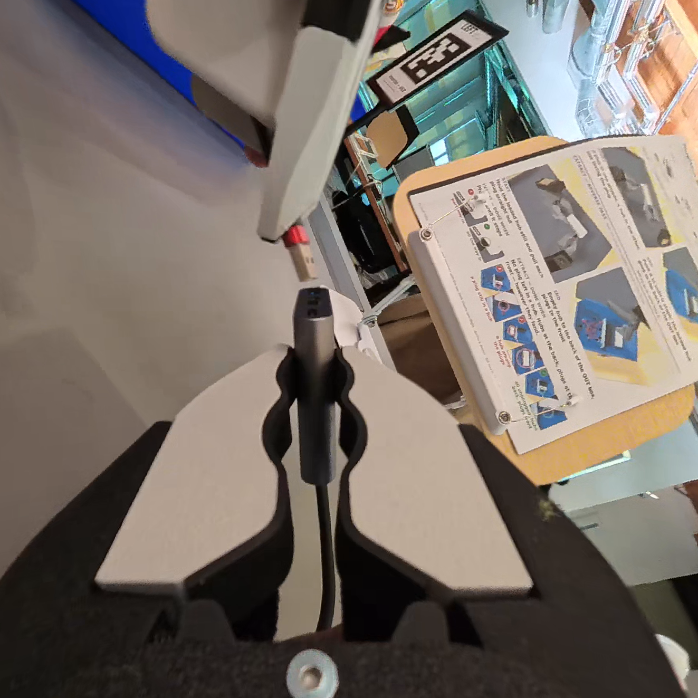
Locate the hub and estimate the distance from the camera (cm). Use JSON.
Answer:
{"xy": [315, 371], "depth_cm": 11.8}

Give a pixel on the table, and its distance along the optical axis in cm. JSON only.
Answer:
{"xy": [30, 261], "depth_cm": 16.1}

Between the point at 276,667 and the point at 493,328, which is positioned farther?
the point at 493,328

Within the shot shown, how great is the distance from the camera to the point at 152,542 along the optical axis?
64 millimetres

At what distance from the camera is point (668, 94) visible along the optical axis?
4.637 metres

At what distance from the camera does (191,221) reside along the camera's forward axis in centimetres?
29.6

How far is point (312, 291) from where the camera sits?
0.132m

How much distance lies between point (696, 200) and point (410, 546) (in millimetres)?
709

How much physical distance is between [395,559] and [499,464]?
0.032m

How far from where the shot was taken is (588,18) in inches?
195.47

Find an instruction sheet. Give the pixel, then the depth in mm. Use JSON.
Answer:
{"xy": [578, 288], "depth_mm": 469}

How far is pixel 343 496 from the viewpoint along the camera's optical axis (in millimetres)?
75

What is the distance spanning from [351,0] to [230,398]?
0.102m

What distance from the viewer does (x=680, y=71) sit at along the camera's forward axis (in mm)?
4424

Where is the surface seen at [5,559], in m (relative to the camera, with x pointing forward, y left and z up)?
(0.108, 0.098, -0.060)

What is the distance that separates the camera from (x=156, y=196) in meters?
0.269

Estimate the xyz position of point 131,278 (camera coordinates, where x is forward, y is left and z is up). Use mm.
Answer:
(212, 112, 35)

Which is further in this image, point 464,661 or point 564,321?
point 564,321

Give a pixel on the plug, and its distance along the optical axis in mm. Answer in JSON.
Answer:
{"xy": [301, 253], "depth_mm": 147}

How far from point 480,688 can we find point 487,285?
1.424ft
